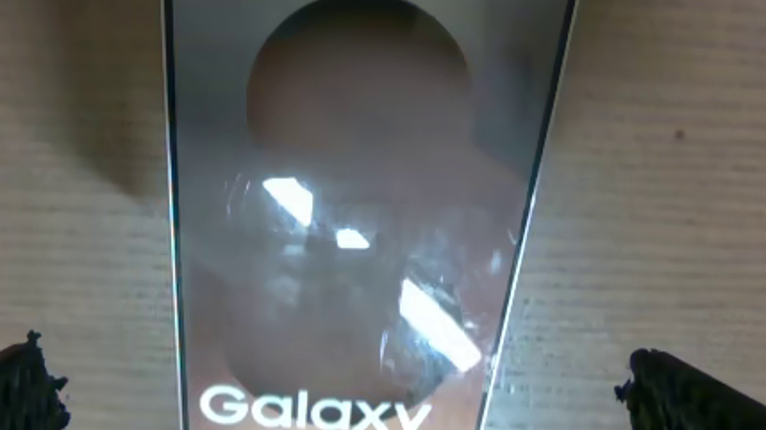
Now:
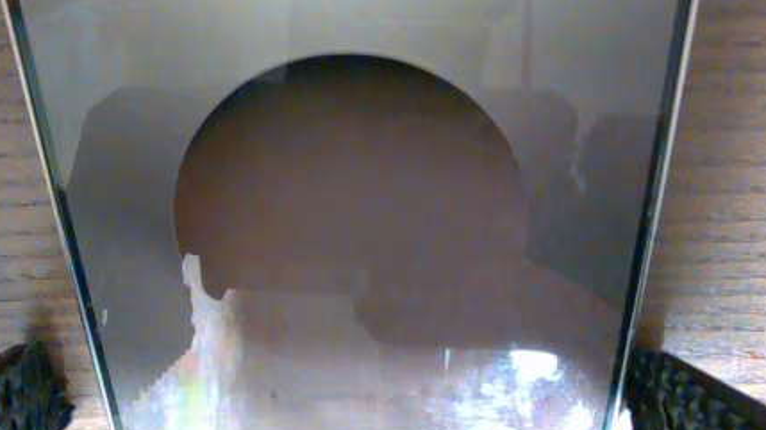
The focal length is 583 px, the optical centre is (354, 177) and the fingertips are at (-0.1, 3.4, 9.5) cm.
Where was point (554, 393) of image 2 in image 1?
[480, 244]
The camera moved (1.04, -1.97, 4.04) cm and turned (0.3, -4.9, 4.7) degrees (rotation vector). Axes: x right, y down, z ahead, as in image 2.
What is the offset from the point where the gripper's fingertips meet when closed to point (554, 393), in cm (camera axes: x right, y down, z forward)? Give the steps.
Match in image 1: (480, 244)
Lens distortion: small
Corrected for the turn = (480, 244) rotated by (-0.3, 4.9, -4.7) degrees = (539, 236)
Parallax in y = 236 - 393 = -157 px
Pixels from centre = 236 - 177 = 59 px
Depth = (focal length * move down - pixels from centre * move ahead) / parallax = (583 * (-1.97) - 59 * 4.04) / (-157) = (-1148.51 - 238.36) / (-157) = -1386.87 / (-157) = 8.8 cm
Right of the camera = (x - centre x) * depth / focal length = (554 - 354) * 8.8 / 583 = 3.0 cm
Down from the camera = (y - centre y) * depth / focal length = (393 - 177) * 8.8 / 583 = 3.3 cm
Offset = (right, down, depth) - fingertips = (3.0, 3.3, 8.8) - (-0.1, 3.4, 9.5) = (3.1, -0.1, -0.7) cm
Between the fingers? maybe
